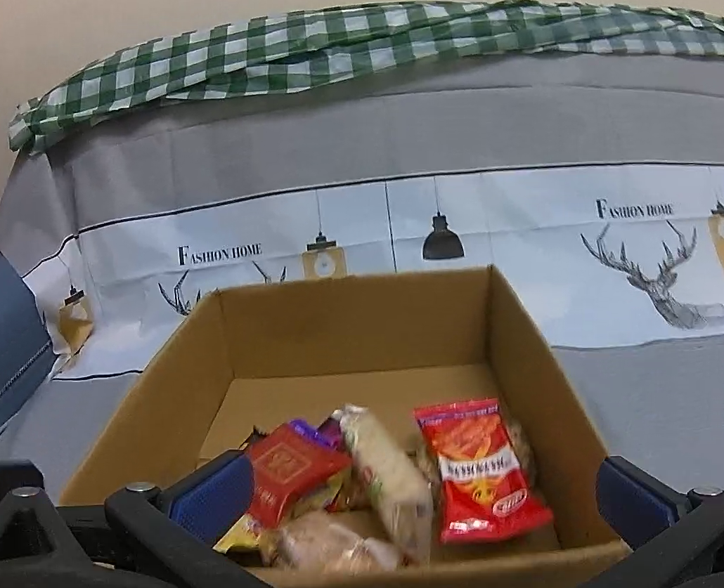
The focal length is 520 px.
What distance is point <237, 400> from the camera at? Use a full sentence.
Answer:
The distance from the camera to point <237, 400> is 51.7 cm.
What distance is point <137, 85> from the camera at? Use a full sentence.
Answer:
The distance from the camera to point <137, 85> is 73.0 cm.
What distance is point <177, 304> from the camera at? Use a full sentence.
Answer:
The distance from the camera to point <177, 304> is 76.3 cm.
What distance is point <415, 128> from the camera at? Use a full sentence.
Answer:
The distance from the camera to point <415, 128> is 74.1 cm.
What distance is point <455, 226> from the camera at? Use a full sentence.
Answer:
The distance from the camera to point <455, 226> is 73.9 cm.
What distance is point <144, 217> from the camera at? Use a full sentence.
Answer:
The distance from the camera to point <144, 217> is 75.9 cm.
